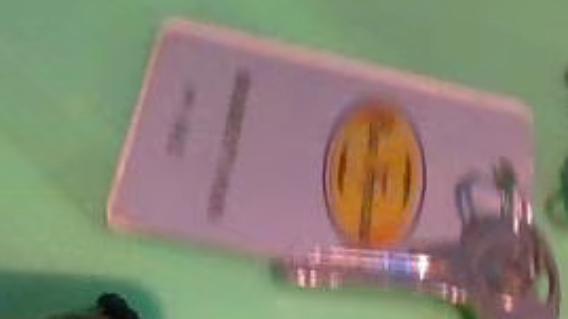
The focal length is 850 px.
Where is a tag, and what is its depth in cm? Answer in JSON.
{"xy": [267, 146], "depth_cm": 18.2}
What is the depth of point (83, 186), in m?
0.166
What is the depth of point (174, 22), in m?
0.193
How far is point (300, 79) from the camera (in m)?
0.195
